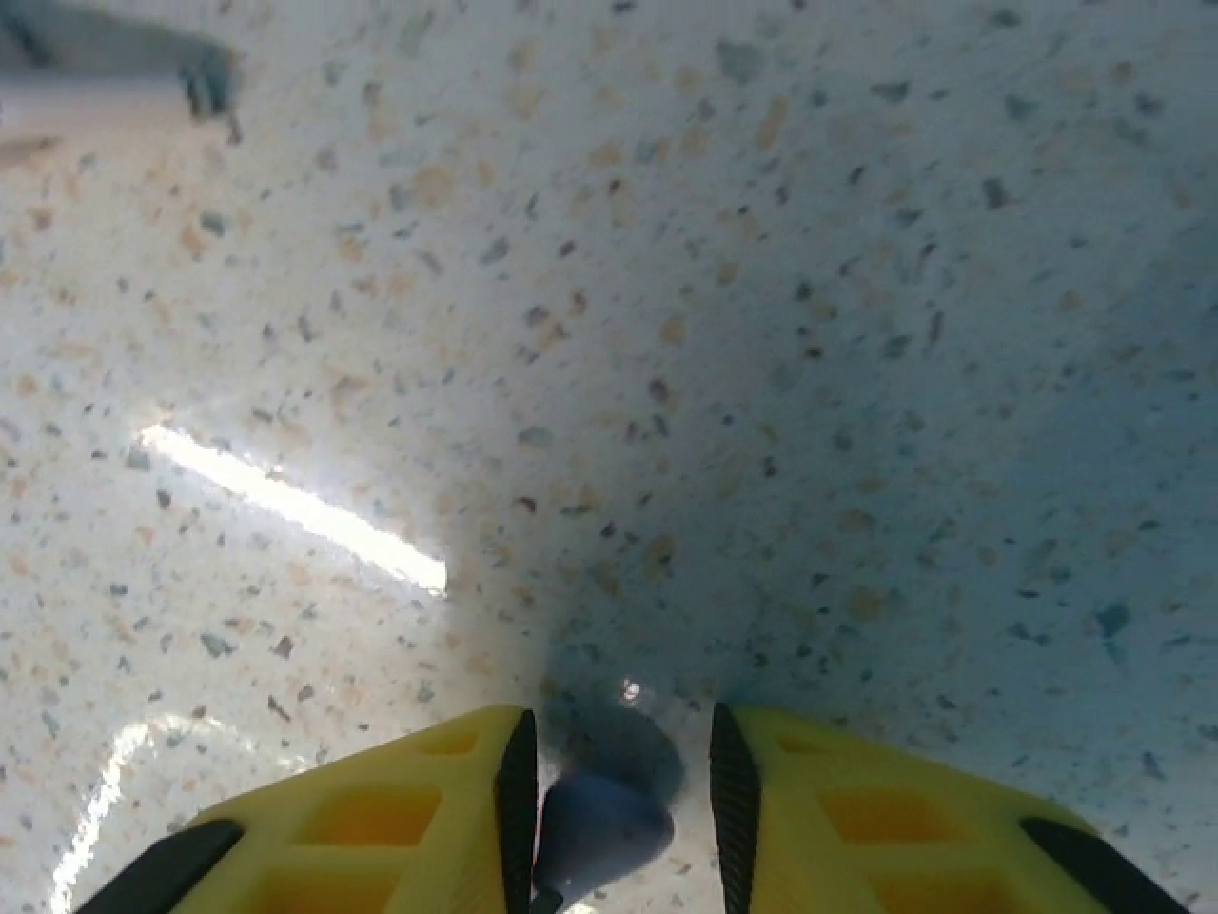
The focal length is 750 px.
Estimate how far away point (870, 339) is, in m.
0.077
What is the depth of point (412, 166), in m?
0.077
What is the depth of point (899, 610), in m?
0.085
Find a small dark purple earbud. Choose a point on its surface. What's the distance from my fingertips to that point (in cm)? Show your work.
Where the fingertips would meet: at (622, 741), depth ≈ 9.3 cm
Small dark purple earbud: at (600, 825), depth ≈ 9.0 cm
Forward = object depth - fingertip depth = 9.0 - 9.3 = -0.3 cm
Right of the fingertips ≈ -0.3 cm
Down from the fingertips ≈ 0.9 cm
Total distance = sqrt(forward^2 + right^2 + down^2) = sqrt((-0.3)^2 + (-0.3)^2 + 0.9^2) = 1.0 cm
